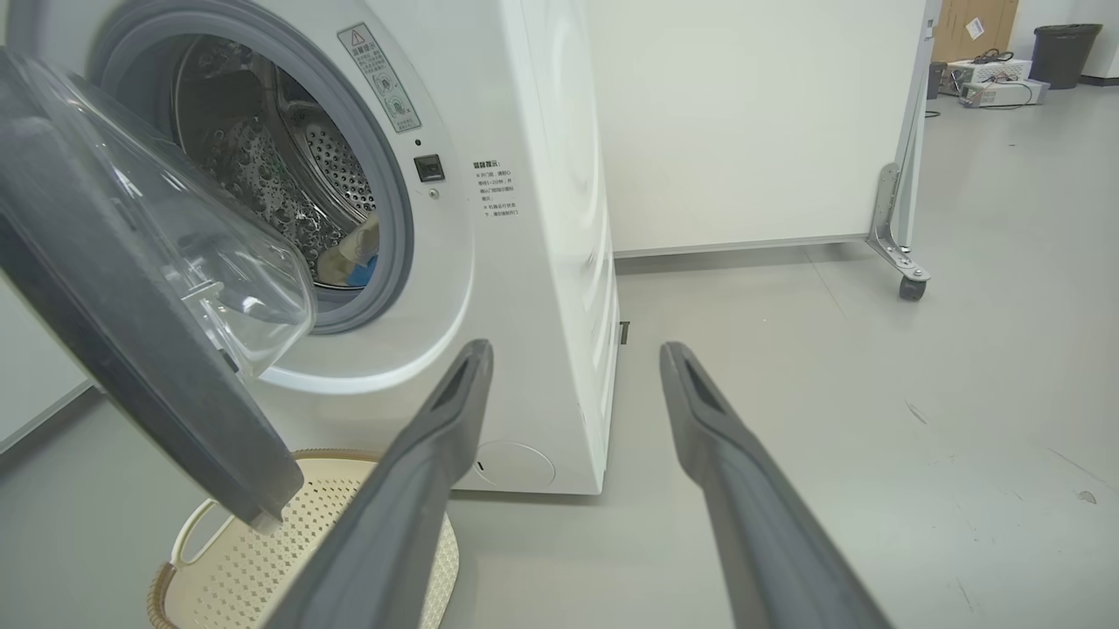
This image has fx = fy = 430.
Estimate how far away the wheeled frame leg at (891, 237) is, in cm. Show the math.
Real size ≈ 24.9 cm
Edges: (877, 184), (909, 300)
Size in the image = √((909 − 877)² + (300 − 184)²) = 120 px
Depth = focal length × real size / size in the image = 430 × 24.9 / 120 = 89.2 cm
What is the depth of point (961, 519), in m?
0.499
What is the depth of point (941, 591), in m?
0.442
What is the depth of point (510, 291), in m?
0.403
